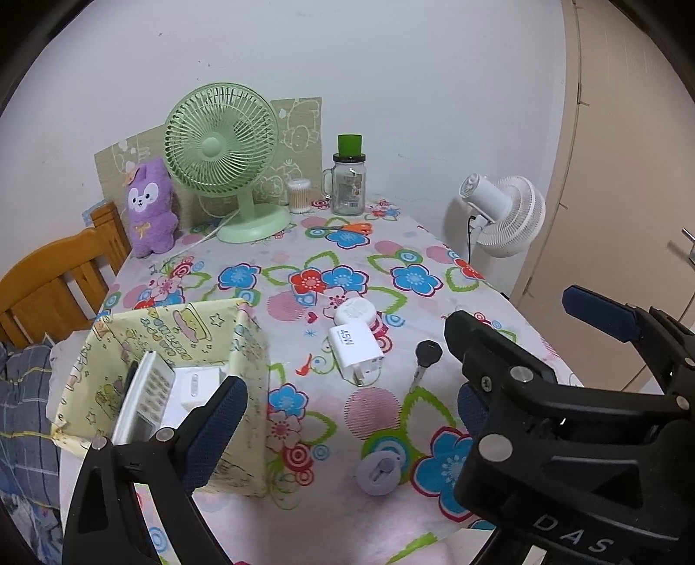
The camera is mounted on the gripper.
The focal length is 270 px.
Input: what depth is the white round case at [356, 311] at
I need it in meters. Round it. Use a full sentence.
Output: In camera coordinates, the white round case at [356, 311] has a depth of 0.33 m.
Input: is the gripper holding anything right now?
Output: no, its jaws are open and there's nothing between them that it's gripping.
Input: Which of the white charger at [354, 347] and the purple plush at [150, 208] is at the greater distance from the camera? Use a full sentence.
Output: In this photo, of the white charger at [354, 347] and the purple plush at [150, 208], the more distant one is the purple plush.
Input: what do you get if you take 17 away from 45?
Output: 28
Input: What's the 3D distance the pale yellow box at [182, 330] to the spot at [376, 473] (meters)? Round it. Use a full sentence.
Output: A string stretched from the pale yellow box at [182, 330] to the spot at [376, 473] would measure 0.23 m.
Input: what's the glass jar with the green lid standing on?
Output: the flowery tablecloth
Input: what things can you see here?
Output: there's a green fan, a white fan, a purple plush toy, a glass jar, a pale yellow bin with white things in it, a white charger, a wooden chair and a door, plus a few small items on a floral tablecloth.
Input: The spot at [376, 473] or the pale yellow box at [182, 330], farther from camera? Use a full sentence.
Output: Between the pale yellow box at [182, 330] and the spot at [376, 473], the one that lies farther from the camera is the pale yellow box.
